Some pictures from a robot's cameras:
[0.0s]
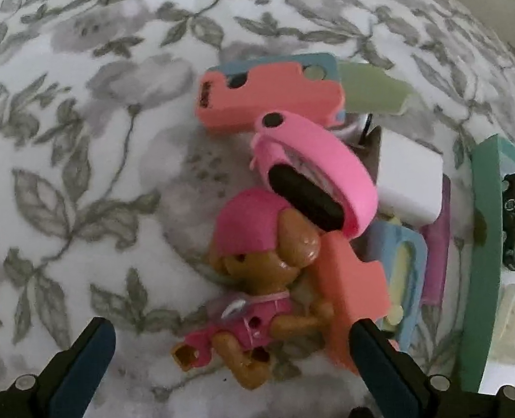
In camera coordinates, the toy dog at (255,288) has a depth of 0.11 m.
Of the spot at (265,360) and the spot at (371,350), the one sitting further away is the spot at (265,360).
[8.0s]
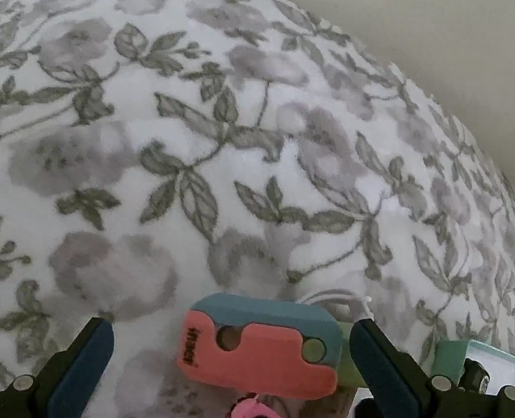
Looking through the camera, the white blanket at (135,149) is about 0.15 m away.
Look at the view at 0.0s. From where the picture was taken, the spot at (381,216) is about 0.14 m away.
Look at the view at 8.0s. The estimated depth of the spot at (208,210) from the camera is 0.16 m.
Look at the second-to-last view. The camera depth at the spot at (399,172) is 0.13 m.
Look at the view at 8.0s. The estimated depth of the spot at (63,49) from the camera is 0.17 m.
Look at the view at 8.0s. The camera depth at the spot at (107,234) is 0.14 m.
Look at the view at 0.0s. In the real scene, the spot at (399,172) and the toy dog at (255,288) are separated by 0.09 m, point to point.
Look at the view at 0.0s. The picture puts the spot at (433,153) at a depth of 0.14 m.
